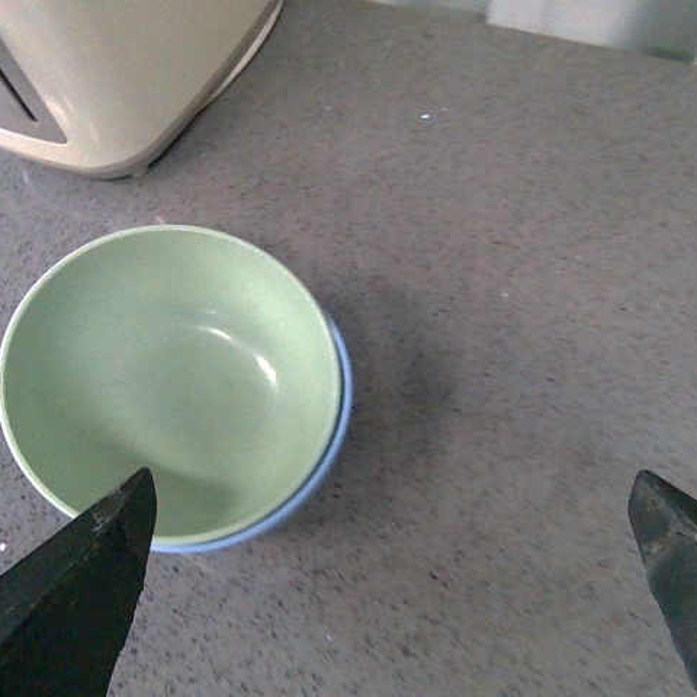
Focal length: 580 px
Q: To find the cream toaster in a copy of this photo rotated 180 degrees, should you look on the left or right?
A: Right.
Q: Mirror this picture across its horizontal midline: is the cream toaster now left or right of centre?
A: Left.
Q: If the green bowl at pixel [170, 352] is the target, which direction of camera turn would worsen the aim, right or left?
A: Right.
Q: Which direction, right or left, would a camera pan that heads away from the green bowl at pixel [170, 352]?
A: Right.
